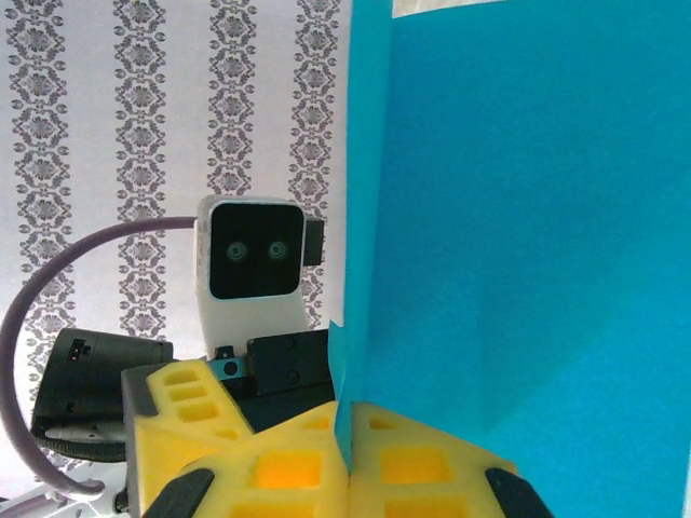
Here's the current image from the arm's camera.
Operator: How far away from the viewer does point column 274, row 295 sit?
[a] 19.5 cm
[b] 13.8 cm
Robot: a
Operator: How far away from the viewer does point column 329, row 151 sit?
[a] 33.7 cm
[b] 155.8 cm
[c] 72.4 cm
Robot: c
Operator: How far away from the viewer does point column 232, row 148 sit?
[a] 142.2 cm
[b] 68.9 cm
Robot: b
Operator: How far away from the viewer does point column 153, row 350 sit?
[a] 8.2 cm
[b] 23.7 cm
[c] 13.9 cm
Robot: b
